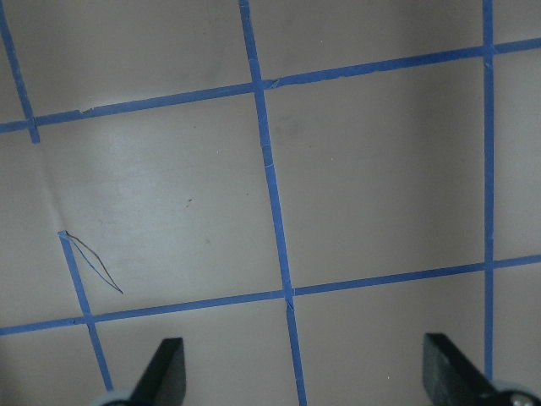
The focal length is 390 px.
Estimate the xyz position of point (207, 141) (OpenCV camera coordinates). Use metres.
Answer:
(-0.074, -0.063, 0.423)

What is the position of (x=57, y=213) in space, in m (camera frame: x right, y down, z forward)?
(-0.247, 0.015, 0.443)

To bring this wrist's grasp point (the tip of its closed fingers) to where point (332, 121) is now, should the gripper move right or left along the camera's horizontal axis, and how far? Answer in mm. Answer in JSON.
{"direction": "right", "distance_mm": 50}

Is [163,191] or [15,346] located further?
[15,346]

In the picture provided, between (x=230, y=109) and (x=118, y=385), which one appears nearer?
(x=230, y=109)

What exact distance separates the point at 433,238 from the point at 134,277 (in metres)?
0.353

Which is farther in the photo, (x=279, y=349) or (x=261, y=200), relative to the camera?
(x=279, y=349)

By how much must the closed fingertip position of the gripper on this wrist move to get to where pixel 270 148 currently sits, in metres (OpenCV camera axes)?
(-0.017, -0.117, 0.266)

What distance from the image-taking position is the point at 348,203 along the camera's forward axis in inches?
17.41

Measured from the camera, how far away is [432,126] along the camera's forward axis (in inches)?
16.53

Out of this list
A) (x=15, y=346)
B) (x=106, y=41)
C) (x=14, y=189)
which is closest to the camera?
(x=106, y=41)

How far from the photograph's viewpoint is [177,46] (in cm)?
39.7

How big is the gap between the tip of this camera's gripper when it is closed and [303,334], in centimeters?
34.4

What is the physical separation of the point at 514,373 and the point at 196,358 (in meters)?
0.410

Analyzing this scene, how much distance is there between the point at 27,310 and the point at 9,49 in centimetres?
30.2

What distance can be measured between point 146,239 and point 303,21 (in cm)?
29.3

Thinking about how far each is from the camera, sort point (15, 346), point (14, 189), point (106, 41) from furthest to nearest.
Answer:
point (15, 346), point (14, 189), point (106, 41)

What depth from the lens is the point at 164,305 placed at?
0.474 meters

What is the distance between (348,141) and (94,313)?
366mm

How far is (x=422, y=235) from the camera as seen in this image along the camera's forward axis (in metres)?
0.452

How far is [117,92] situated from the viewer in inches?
16.09

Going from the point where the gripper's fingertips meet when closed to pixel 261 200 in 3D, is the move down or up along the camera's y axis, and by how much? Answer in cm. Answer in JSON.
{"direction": "up", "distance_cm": 5.9}

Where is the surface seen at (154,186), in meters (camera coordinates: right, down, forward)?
(-0.135, -0.015, 0.436)

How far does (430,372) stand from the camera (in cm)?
13.8

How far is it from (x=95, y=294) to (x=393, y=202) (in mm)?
369

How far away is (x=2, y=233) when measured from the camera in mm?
449

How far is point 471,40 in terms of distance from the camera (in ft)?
1.303
